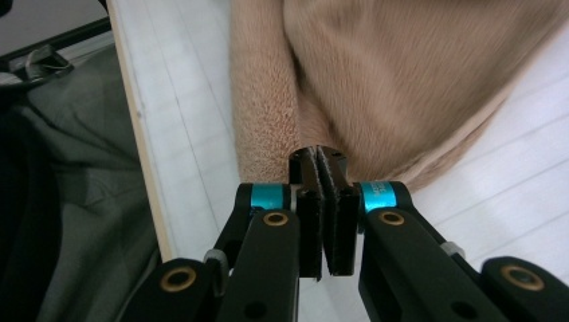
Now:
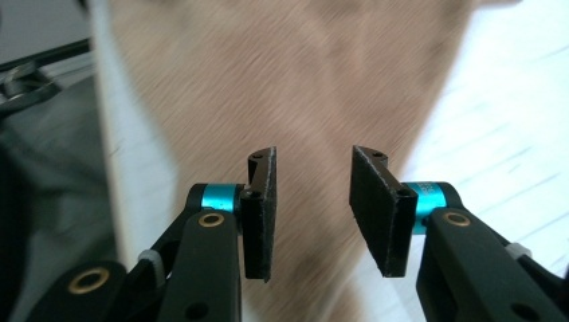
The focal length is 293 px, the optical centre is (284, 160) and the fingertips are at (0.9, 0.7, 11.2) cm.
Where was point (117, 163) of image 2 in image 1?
[144, 125]
